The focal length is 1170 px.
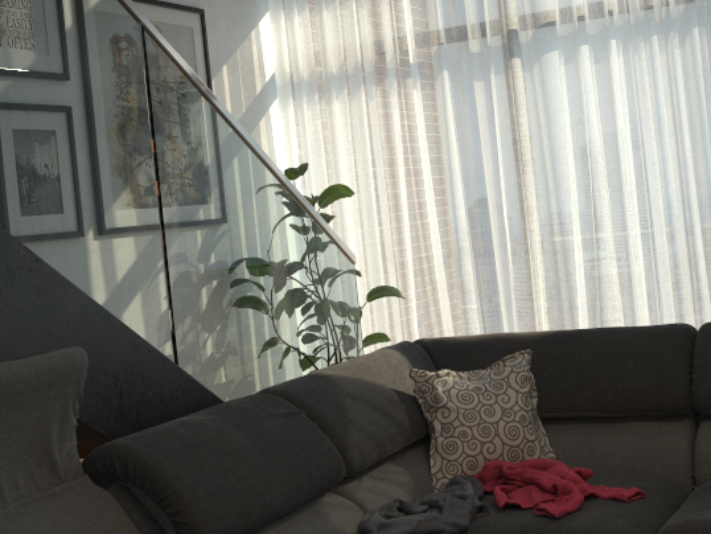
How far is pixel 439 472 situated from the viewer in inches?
132

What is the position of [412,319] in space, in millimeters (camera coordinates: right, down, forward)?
(280, 251, 5699)

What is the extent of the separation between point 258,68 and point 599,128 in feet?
5.76

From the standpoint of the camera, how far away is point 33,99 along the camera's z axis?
2.72m

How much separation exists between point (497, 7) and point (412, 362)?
2.18 m

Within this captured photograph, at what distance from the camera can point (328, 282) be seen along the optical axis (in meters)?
3.88

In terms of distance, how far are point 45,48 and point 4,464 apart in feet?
3.22

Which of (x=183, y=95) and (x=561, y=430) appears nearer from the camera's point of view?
(x=183, y=95)

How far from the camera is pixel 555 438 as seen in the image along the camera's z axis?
3.51 metres

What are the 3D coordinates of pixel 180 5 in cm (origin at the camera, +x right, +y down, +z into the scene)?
(-78, -116, 520)

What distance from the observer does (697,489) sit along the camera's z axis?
305 cm

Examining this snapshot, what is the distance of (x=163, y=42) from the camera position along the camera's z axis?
316 centimetres

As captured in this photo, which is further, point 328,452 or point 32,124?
point 328,452

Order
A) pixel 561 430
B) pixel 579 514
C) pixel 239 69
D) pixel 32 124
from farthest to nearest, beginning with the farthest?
pixel 239 69 > pixel 561 430 > pixel 579 514 > pixel 32 124

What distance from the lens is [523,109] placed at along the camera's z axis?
533 centimetres

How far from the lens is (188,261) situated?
10.5 feet

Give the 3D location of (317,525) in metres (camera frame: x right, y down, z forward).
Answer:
(-0.09, 0.61, 2.84)

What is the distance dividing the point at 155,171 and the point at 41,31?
0.50 metres

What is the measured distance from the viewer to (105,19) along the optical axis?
2.96 meters

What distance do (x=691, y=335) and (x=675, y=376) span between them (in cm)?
18

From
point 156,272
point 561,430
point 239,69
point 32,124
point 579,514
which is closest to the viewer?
point 32,124

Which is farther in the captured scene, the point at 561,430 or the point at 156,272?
the point at 561,430

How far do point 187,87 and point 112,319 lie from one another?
75cm
